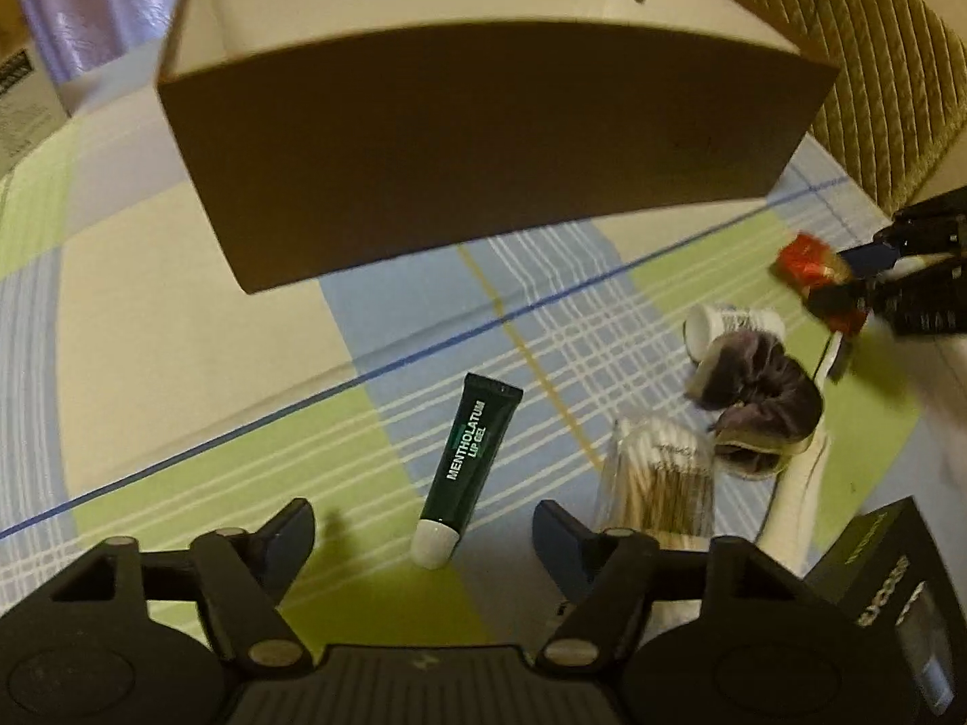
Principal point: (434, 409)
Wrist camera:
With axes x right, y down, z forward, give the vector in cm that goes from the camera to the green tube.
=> (2.2, 0.7, 20.5)
